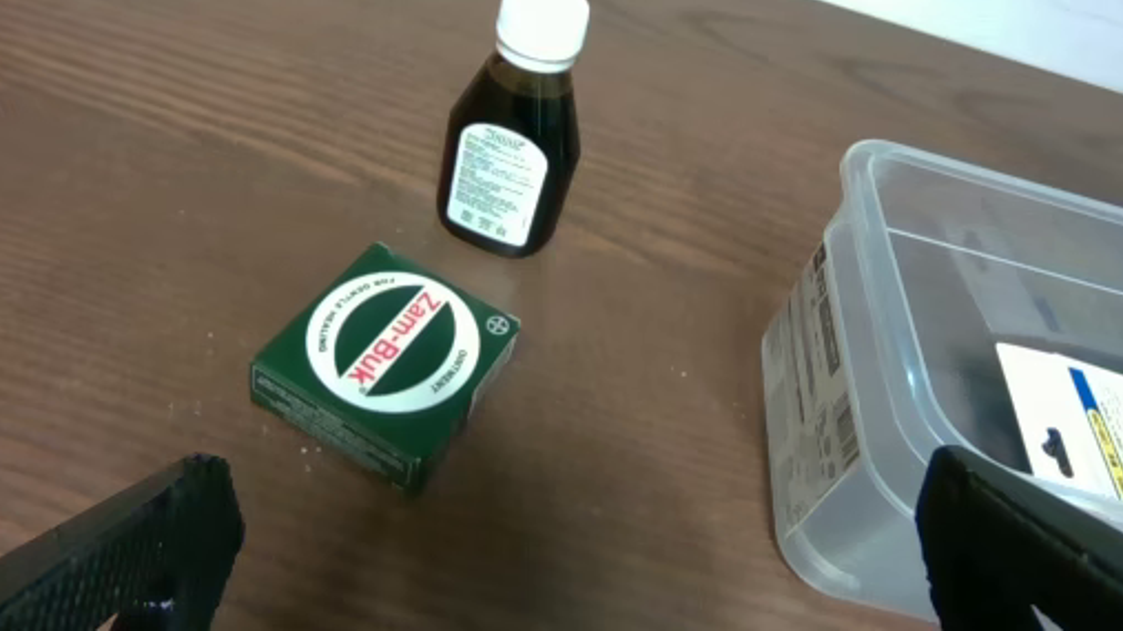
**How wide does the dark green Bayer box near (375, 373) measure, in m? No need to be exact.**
0.06 metres.

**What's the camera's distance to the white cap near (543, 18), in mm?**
241 millimetres.

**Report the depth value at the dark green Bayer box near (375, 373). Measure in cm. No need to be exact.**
23 centimetres.

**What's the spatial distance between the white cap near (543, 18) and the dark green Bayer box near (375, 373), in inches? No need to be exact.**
5 inches.

